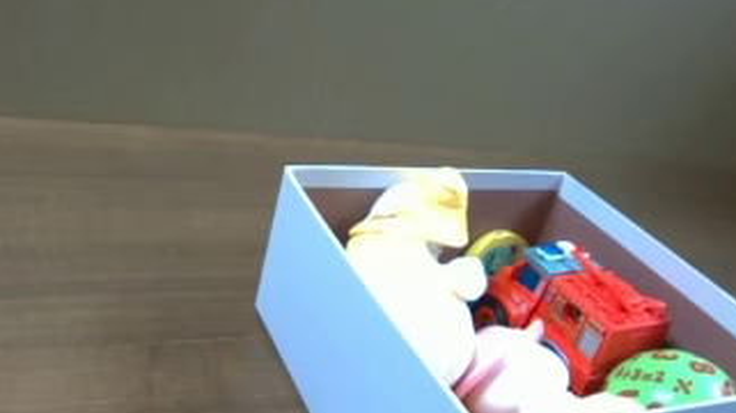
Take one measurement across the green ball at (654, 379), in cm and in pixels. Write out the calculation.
Real span ≈ 5.2 cm
Edges: (605, 385), (724, 371)
Span in pixels = √((724 − 605)² + (385 − 371)²) = 120 px
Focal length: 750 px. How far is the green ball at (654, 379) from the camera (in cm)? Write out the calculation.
Depth = focal length × real span / span in pixels = 750 × 5.2 / 120 = 32.5 cm
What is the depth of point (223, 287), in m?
0.444
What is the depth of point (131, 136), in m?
0.602
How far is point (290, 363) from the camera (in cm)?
38.5
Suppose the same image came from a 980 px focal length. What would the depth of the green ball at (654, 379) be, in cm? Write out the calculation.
Depth = focal length × real span / span in pixels = 980 × 5.2 / 120 = 42.5 cm
